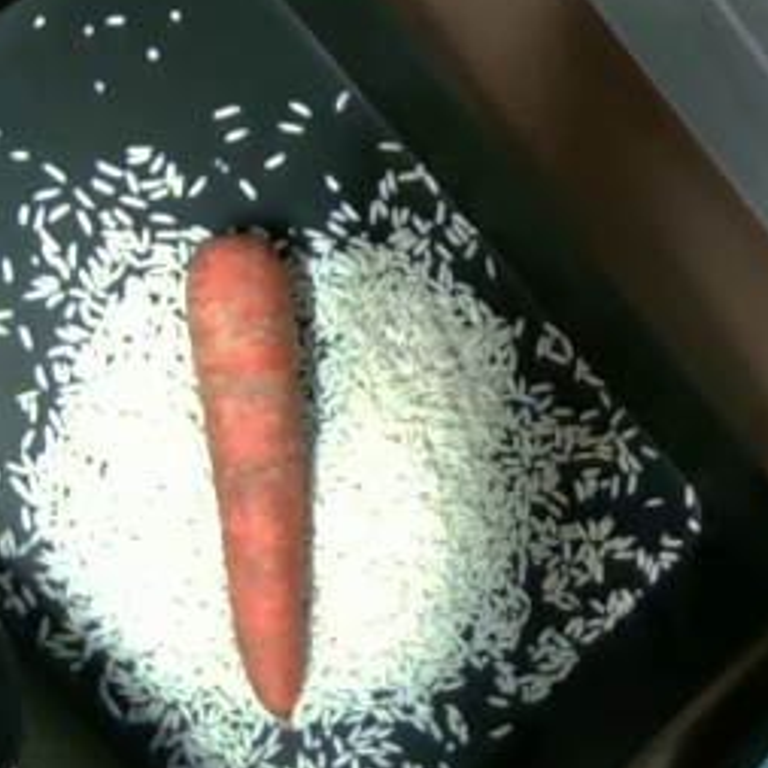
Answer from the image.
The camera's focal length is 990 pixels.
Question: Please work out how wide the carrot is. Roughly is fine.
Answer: Around 1 inch.

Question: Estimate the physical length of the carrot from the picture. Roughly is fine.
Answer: Around 5 inches.

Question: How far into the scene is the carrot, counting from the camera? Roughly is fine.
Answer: Around 10 inches.

